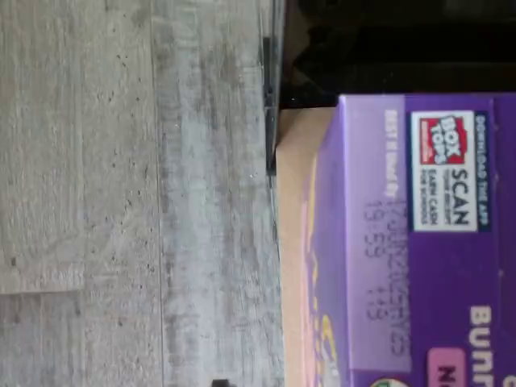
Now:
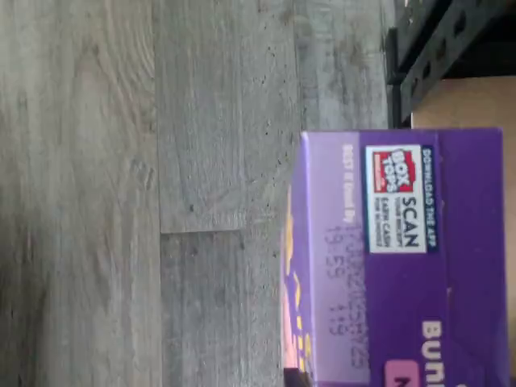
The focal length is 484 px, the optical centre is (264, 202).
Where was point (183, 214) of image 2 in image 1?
[2, 270]
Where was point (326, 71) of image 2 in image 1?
[190, 87]
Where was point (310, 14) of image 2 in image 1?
[170, 14]
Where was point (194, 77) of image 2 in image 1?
[21, 92]
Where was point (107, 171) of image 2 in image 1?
out of view
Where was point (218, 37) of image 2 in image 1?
[54, 41]
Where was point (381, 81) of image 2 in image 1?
[259, 102]
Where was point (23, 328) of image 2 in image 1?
out of view
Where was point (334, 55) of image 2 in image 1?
[202, 67]
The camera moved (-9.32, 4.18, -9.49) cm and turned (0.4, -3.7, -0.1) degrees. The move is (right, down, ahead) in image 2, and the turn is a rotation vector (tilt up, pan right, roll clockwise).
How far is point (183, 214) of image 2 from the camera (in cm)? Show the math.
Same point in image 1: (2, 270)
Lens distortion: small
With the camera's turn undone = (2, 270) rotated by (-0.4, 3.7, 0.1) degrees = (41, 271)
Parallax in x = 41 - 183 = -142 px
Pixels from centre = 41 - 264 = -223 px
Depth = (focal length · move right - pixels from centre · move ahead) / parallax = (484 · (-9.32) - (-223) · (-9.49)) / (-142) = (-4510.88 - 2116.27) / (-142) = -6627.15 / (-142) = 46.7 cm
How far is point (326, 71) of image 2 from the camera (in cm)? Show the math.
Same point in image 1: (190, 87)
Lens distortion: small
With the camera's turn undone = (190, 87) rotated by (-0.4, 3.7, 0.1) degrees = (222, 91)
Parallax in x = 222 - 326 = -104 px
Pixels from centre = 222 - 264 = -42 px
Depth = (focal length · move right - pixels from centre · move ahead) / parallax = (484 · (-9.32) - (-42) · (-9.49)) / (-104) = (-4510.88 - 398.58) / (-104) = -4909.46 / (-104) = 47.2 cm
